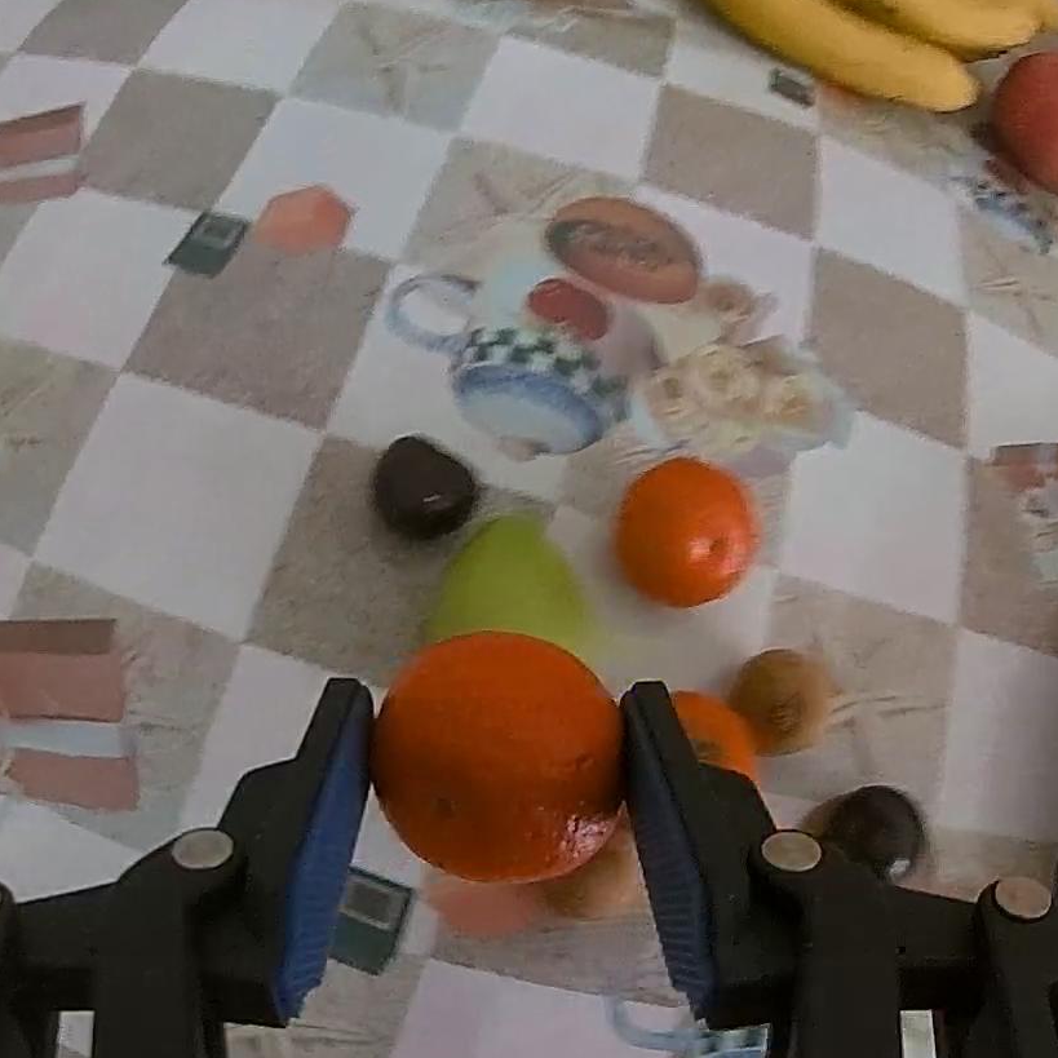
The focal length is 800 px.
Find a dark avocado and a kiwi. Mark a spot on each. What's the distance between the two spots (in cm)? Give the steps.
Dark avocado: pixel (424, 487), depth ≈ 19.7 cm
Kiwi: pixel (786, 700), depth ≈ 18.2 cm
Gap across the image ≈ 10.4 cm
Depth gap = 19.7 - 18.2 = 1.5 cm
Distance = sqrt(gap across the image^2 + depth gap^2) = sqrt(10.4^2 + 1.5^2) = 10.5 cm
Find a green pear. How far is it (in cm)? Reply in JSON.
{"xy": [512, 597], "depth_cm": 17.3}
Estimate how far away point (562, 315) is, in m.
0.24
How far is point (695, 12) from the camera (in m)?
0.32
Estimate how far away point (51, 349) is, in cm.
22.1
